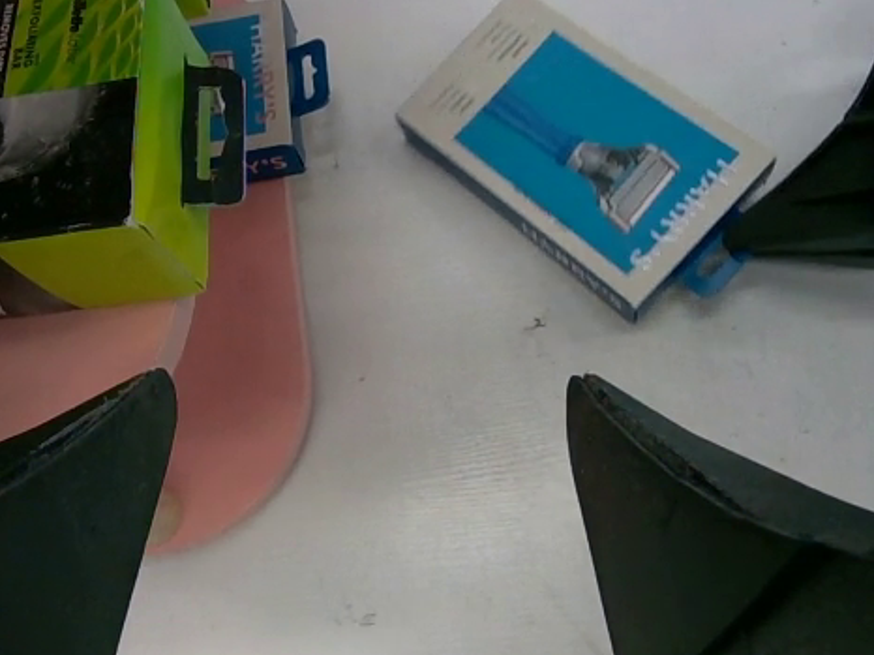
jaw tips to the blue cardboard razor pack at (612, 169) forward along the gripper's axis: 24.2cm
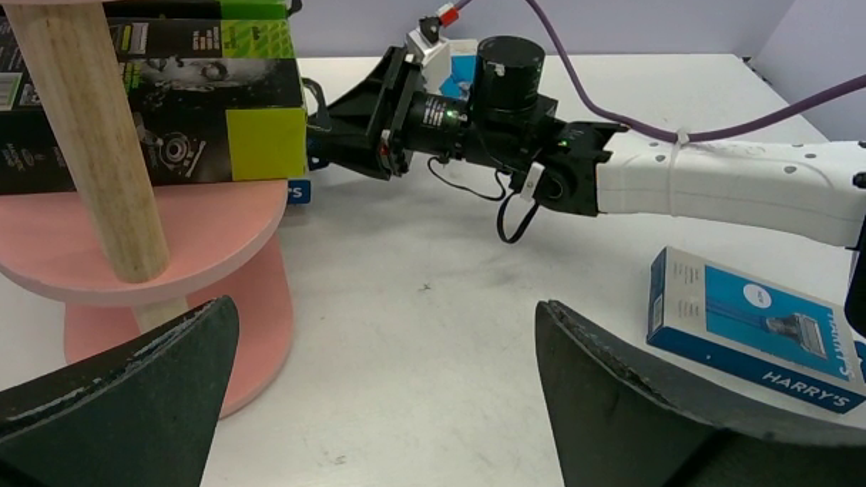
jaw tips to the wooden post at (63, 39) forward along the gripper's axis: 8.6cm
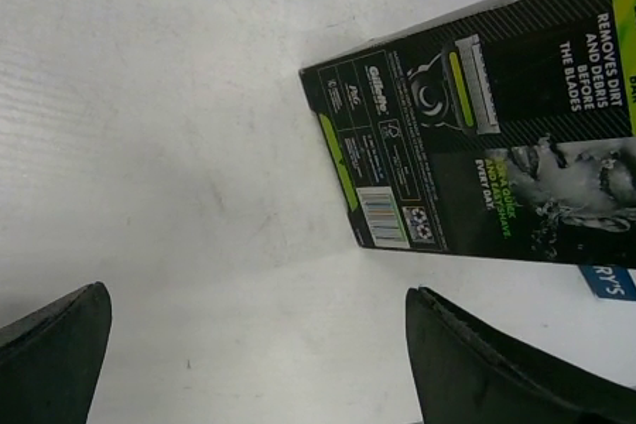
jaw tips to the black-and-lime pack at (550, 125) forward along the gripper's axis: 6.3cm
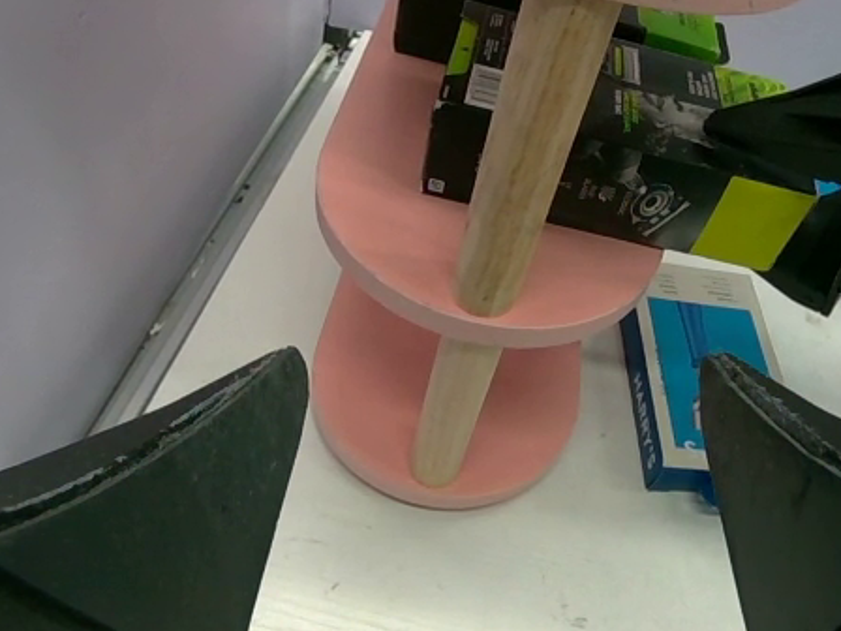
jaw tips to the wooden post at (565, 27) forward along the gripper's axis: 11.5cm
